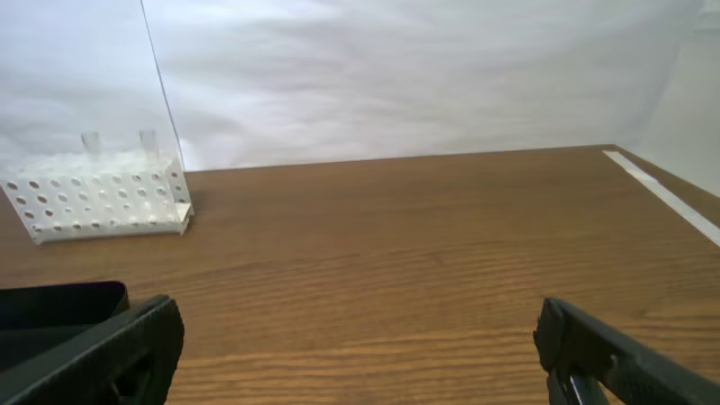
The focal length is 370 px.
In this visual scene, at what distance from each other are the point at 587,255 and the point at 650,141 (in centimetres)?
42.5

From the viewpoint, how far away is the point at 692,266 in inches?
15.18

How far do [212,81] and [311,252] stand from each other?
1.059 ft

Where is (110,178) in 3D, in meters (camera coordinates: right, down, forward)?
(-0.286, -0.032, 0.417)

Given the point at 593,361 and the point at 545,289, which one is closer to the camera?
the point at 593,361

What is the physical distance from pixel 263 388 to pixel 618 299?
0.33m

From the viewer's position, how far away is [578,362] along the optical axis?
0.249 ft

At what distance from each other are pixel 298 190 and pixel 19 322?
1.095 feet

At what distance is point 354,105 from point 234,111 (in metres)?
0.19

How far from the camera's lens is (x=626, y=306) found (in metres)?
0.34

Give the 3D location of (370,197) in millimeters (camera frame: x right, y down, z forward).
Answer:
(15, -13, 525)

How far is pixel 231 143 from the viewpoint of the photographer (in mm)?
602

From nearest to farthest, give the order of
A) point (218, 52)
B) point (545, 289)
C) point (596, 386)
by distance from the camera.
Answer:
1. point (596, 386)
2. point (545, 289)
3. point (218, 52)

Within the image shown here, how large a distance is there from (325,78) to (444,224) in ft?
0.96

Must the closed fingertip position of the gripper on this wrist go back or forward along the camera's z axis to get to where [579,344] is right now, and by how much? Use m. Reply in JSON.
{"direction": "back", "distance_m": 0.022}

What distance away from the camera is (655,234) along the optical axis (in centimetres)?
43.7

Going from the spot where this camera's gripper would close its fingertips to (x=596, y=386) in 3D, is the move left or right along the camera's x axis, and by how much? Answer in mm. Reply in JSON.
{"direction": "right", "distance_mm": 45}

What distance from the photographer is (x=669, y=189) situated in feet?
1.75

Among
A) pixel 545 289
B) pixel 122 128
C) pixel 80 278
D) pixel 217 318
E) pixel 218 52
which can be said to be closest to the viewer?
pixel 217 318

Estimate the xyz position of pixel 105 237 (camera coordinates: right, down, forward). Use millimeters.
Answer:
(-317, 39, 452)

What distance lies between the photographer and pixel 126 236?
0.45 metres

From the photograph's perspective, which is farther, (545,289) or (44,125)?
(44,125)

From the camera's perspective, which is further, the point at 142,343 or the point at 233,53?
the point at 233,53

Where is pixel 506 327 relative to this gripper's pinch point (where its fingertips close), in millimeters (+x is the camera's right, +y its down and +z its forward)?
(127, 77, 221)

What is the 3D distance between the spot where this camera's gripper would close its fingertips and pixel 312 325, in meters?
0.24

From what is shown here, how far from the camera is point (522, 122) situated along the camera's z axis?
0.64 m

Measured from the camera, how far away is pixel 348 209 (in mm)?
498
